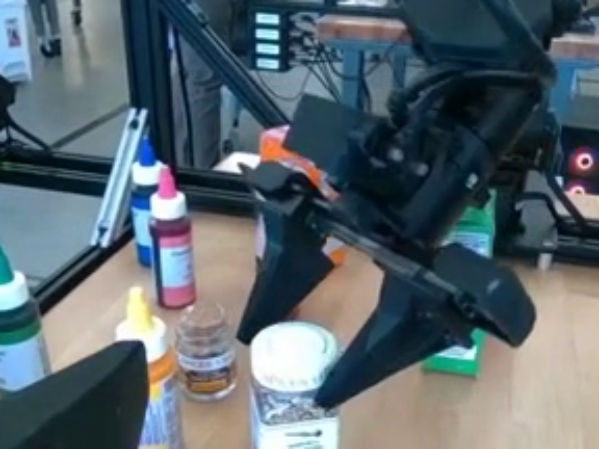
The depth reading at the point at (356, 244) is 36.0 centimeters.
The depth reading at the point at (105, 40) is 491.2 centimeters.
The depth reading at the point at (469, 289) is 28.7 centimeters.
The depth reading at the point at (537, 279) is 61.7 centimeters.
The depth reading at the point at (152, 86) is 70.6 centimeters.
